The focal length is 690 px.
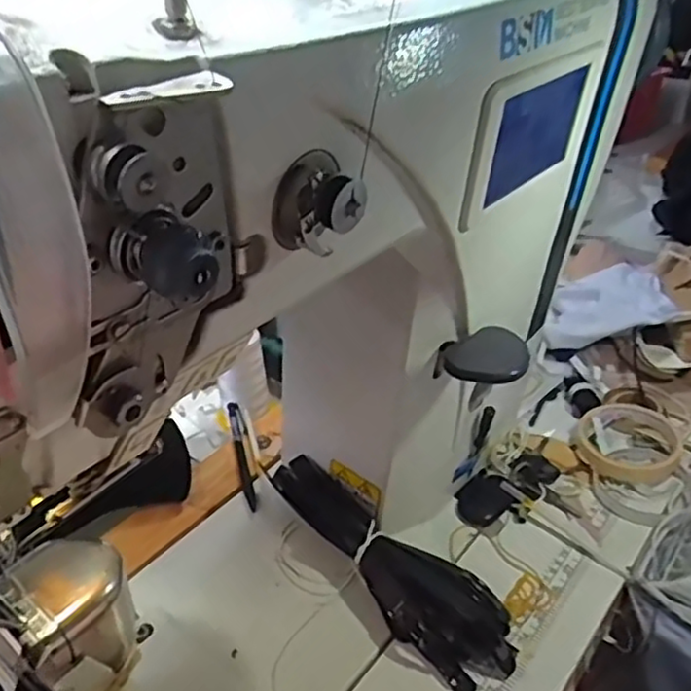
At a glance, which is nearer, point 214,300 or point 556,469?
point 214,300

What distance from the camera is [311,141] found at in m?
0.262

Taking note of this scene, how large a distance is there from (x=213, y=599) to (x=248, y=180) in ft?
1.308

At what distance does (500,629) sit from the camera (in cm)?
48.1

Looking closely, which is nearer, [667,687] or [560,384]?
[667,687]

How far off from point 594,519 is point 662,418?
13.2 centimetres

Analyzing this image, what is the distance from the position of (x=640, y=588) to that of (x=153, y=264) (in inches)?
19.05

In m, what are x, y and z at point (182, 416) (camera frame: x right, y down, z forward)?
(-0.169, 0.073, 0.720)

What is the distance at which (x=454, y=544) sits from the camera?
56.8cm

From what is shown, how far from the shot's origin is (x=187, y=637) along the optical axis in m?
0.483

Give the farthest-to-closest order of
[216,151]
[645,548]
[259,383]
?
[259,383]
[645,548]
[216,151]

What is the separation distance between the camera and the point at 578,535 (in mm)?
564

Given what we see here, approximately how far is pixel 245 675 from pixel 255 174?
0.361 m

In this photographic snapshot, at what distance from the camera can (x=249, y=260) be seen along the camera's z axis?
10.40 inches

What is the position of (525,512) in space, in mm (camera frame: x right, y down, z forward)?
(151, 140, 584)

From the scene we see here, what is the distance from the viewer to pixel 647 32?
0.474 meters

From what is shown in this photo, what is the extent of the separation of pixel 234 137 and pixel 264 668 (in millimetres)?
379

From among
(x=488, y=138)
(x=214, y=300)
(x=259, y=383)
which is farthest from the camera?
(x=259, y=383)

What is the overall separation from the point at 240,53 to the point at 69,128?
0.064 meters

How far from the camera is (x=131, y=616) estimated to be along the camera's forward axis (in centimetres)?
37.0

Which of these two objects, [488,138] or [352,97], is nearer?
[352,97]

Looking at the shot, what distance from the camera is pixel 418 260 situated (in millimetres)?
402

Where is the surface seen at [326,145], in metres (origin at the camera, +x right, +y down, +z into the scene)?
(-0.007, -0.078, 0.269)
